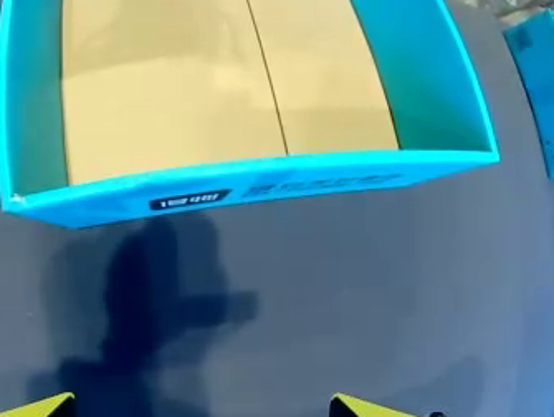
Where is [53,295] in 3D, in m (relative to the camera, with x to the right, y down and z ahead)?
(-0.203, 0.075, 0.265)

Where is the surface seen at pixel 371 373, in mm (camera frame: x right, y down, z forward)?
(115, 180, 358)

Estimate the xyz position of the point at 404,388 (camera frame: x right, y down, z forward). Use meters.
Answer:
(0.168, 0.209, 0.372)

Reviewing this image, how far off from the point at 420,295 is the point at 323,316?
13.5cm

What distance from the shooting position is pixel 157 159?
30.8cm

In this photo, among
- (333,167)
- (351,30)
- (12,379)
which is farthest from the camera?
(351,30)

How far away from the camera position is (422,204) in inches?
15.87

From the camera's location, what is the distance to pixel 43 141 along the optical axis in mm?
219

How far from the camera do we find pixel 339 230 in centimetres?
36.1

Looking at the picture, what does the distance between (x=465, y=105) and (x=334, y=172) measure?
0.547ft

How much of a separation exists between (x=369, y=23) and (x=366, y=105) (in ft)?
0.380

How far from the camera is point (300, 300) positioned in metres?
0.339

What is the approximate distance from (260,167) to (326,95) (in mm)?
218

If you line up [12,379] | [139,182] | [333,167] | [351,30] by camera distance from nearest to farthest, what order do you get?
1. [139,182]
2. [333,167]
3. [12,379]
4. [351,30]

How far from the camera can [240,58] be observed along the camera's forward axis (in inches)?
13.65

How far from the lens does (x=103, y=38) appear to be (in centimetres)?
30.4

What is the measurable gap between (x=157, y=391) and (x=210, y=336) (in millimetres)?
76

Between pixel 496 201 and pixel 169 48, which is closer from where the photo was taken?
pixel 169 48

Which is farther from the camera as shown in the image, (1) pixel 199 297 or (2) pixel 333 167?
(1) pixel 199 297

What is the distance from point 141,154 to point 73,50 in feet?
0.471

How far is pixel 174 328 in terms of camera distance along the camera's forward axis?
0.977 ft

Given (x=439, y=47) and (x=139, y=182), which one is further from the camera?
(x=439, y=47)

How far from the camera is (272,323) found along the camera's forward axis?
1.075ft
